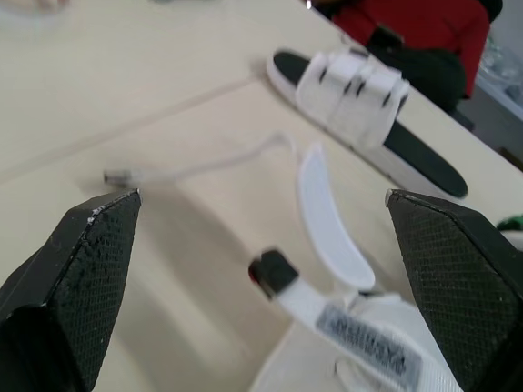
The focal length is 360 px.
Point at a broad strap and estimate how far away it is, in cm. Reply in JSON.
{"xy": [333, 216], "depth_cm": 19.0}
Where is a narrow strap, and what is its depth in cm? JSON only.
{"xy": [301, 298], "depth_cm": 14.4}
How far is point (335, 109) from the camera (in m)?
0.374
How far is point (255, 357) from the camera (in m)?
0.182
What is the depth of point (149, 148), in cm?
24.9
